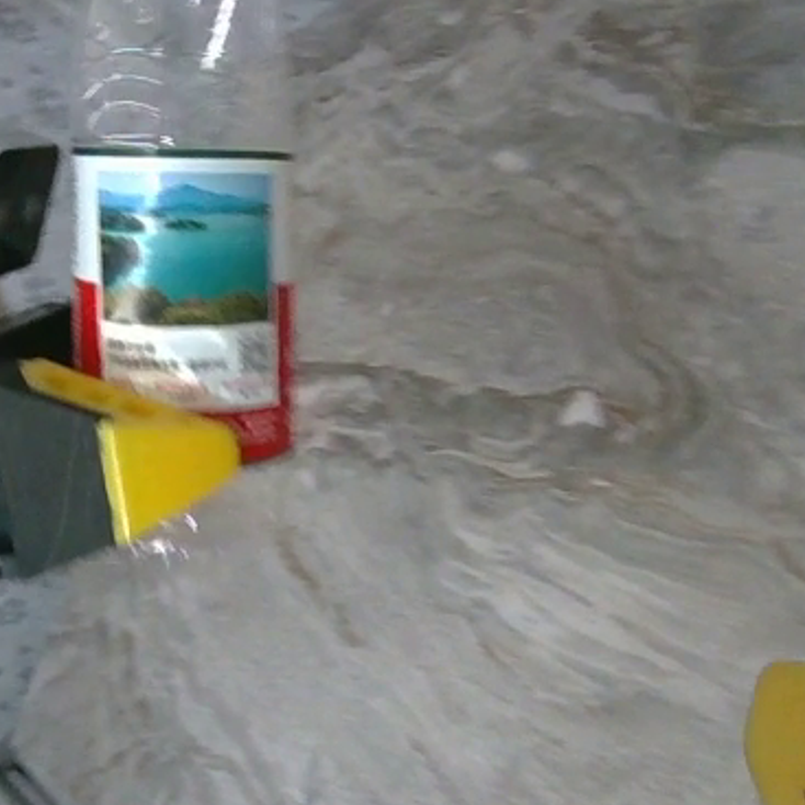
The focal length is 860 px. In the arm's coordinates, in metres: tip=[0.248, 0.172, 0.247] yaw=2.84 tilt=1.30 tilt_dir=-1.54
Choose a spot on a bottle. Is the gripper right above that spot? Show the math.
Bottle: pixel (180, 101)
Where the gripper would land: right of the picture
Gap right in the picture: about -0.049 m
Gap up in the picture: about 0.177 m
Picture right, in the arm's axes = (cos(yaw), sin(yaw)) = (cos(2.84), sin(2.84)) = (-0.955, 0.297)
Picture up, in the arm's axes = (-sin(yaw), cos(yaw)) = (-0.297, -0.955)
Move = gap right * picture right + gap up * picture up = -0.049 * (-0.955, 0.297) + 0.177 * (-0.297, -0.955) = (-0.006, -0.184) m
New position = tip + move = (0.248, 0.172) + (-0.006, -0.184) = (0.242, -0.012) m
Length of the move = sqrt((-0.006)^2 + (-0.184)^2) = 0.184 m
Lined up (within 0.02 m)? 0.184 >= 0.02, so no
